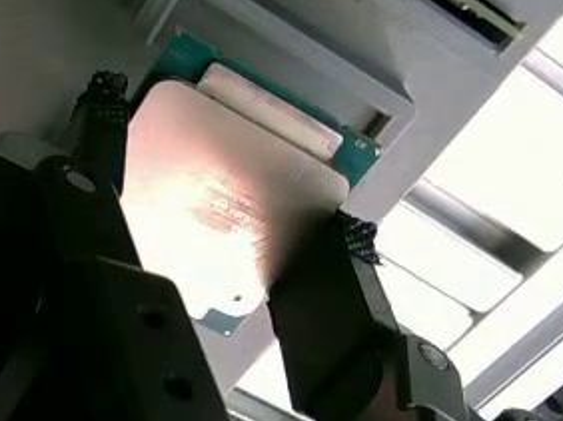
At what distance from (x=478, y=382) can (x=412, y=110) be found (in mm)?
100

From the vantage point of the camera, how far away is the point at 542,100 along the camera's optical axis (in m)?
0.189

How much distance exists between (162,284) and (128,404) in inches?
0.86

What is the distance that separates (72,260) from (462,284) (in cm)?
14.3

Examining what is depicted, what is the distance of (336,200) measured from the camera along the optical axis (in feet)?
0.492

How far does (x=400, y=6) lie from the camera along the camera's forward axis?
14.3cm

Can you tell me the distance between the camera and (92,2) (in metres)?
0.158

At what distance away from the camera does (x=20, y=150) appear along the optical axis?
0.115m

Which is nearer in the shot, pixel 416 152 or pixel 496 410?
pixel 416 152

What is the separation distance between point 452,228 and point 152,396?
143mm

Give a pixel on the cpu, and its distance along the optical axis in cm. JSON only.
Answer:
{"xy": [220, 198], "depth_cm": 14.6}

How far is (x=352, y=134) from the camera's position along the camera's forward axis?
14.7cm

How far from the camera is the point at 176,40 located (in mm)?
133

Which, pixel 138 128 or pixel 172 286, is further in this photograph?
pixel 138 128

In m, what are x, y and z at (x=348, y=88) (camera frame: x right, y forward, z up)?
(0.013, 0.162, 0.024)

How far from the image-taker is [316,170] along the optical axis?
0.479 feet

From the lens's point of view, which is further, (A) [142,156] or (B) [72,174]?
(A) [142,156]

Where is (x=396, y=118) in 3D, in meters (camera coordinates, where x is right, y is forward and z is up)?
(0.022, 0.165, 0.018)
